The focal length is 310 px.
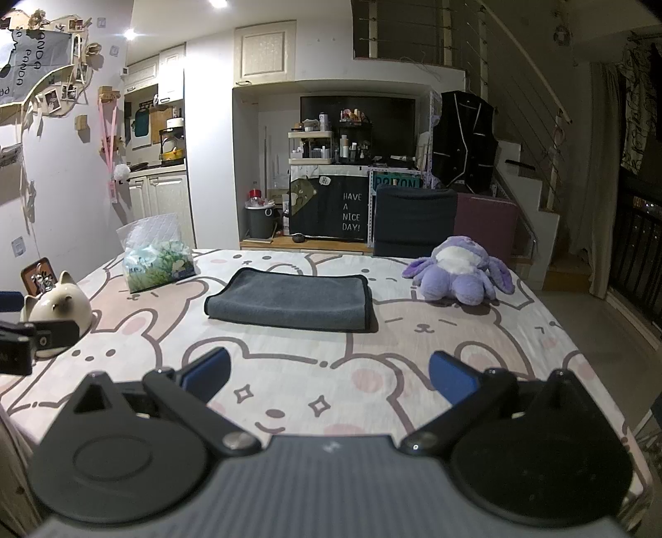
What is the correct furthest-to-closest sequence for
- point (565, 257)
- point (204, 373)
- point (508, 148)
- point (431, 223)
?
1. point (565, 257)
2. point (508, 148)
3. point (431, 223)
4. point (204, 373)

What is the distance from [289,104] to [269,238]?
1.172 metres

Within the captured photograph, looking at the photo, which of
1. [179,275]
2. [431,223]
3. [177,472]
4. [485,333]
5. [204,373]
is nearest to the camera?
[177,472]

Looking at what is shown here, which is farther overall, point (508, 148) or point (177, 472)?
point (508, 148)

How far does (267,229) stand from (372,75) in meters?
1.426

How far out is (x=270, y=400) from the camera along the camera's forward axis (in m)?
0.367

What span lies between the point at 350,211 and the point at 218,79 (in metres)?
1.460

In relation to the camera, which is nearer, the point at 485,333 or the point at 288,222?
the point at 485,333

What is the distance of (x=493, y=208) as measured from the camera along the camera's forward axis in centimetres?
178.7

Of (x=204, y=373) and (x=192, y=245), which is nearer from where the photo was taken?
(x=204, y=373)

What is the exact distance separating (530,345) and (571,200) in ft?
9.130

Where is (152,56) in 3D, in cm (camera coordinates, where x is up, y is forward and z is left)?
(195.4, 180.0, 154.7)

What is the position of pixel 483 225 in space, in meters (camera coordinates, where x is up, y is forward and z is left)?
(0.369, 1.843, -1.009)

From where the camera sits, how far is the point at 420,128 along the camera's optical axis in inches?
85.52

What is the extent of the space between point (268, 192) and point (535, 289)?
2.494 m

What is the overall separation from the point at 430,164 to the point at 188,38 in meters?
2.114

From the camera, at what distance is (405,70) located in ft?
5.483

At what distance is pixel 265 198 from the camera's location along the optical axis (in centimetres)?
239.9

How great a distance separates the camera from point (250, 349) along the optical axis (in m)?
0.461

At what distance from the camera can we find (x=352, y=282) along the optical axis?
2.106 ft

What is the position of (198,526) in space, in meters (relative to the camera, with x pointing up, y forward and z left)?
(-0.037, 0.032, 0.020)

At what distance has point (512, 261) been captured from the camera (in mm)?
2153

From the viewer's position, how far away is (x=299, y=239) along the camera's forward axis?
93.97 inches
